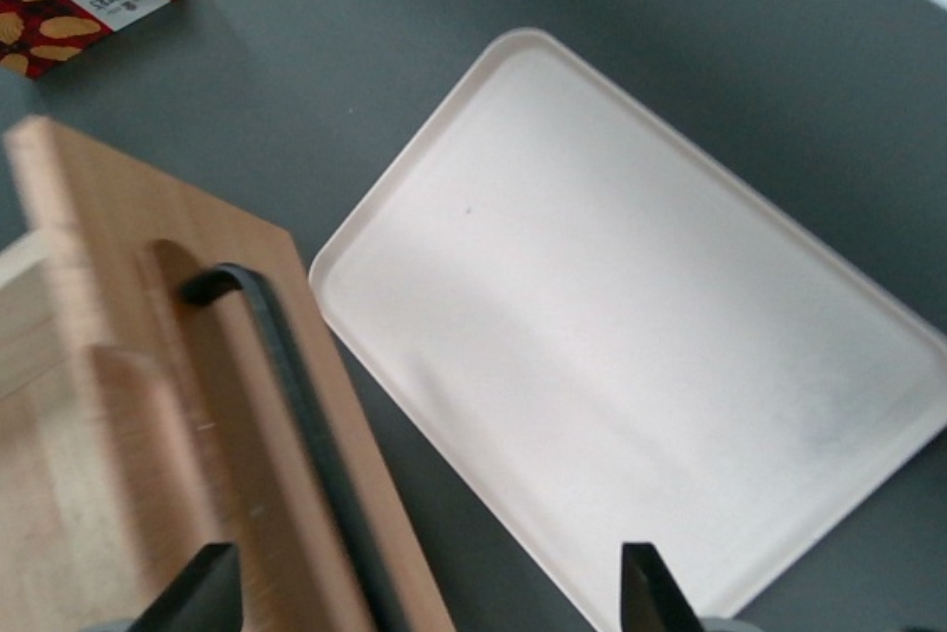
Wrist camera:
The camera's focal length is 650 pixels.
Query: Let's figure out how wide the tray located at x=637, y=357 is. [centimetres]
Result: Approx. 27.4 centimetres
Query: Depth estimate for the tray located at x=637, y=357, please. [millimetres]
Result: Approx. 429 millimetres
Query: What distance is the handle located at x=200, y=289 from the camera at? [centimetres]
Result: Approx. 23.8 centimetres
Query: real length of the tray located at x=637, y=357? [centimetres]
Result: Approx. 38.6 centimetres
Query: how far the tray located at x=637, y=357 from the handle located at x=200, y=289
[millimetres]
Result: Approx. 287 millimetres
